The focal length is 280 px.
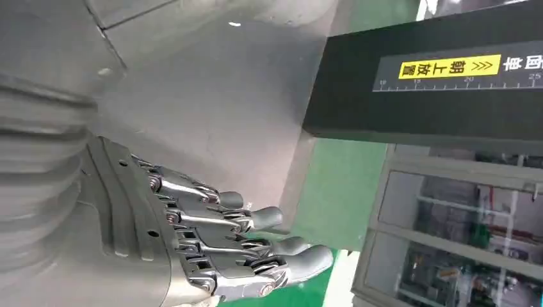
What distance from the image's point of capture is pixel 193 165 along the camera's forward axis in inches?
10.83

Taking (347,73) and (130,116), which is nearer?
(130,116)

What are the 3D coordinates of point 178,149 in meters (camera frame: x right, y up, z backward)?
(-0.089, 0.006, -0.260)

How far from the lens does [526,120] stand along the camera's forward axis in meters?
0.256

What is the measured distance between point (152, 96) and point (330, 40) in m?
0.303

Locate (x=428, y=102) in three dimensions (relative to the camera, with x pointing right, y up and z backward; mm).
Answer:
(177, 61, -312)

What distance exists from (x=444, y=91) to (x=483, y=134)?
0.064 m

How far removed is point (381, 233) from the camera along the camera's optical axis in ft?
8.516

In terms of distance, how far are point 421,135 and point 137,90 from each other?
0.954 feet

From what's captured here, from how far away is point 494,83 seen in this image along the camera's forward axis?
281mm

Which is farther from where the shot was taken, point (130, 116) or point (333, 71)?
point (333, 71)

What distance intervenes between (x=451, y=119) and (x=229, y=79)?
24.2 cm

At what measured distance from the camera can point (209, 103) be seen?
281 mm

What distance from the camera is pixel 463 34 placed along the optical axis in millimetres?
312

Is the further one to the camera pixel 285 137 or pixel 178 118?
pixel 285 137

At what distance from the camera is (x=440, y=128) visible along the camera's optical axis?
0.974 feet

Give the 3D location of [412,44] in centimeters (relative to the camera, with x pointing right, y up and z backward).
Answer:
(17.5, 14.1, -34.5)

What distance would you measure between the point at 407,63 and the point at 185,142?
0.922 ft

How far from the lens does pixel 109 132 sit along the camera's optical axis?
0.213 meters

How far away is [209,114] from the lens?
0.930 ft

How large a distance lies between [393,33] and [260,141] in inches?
9.00
